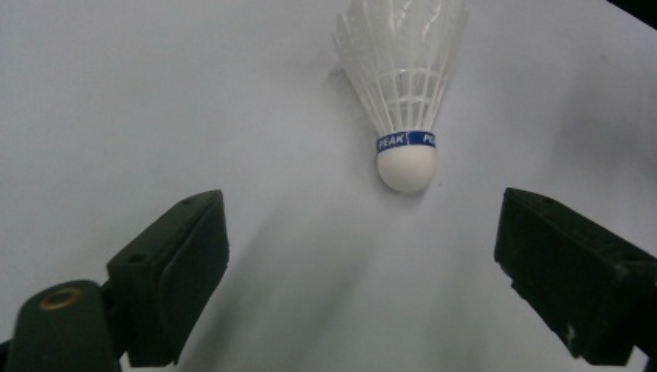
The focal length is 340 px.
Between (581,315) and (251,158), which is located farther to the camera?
(251,158)

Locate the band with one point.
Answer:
(403, 140)

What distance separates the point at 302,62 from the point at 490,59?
5.00 inches

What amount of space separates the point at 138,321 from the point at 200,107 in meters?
0.11

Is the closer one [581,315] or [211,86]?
[581,315]

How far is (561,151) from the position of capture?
0.19 metres

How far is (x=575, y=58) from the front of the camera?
0.794 ft

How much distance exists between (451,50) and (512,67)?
3.95 inches

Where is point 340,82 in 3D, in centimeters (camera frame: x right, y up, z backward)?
(0.7, 5.5, -17.9)

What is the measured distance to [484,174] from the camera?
17.2 centimetres

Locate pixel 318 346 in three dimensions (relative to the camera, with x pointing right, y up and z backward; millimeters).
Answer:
(-3, -57, -118)

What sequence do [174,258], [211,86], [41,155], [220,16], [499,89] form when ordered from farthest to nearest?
1. [499,89]
2. [220,16]
3. [211,86]
4. [41,155]
5. [174,258]

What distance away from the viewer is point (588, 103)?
0.22m

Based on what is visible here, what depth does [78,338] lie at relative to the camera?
49 mm

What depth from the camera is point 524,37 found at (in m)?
0.24

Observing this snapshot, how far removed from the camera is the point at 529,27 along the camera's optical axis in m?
0.25

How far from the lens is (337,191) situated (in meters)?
0.15

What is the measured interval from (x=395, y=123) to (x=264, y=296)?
0.09 m
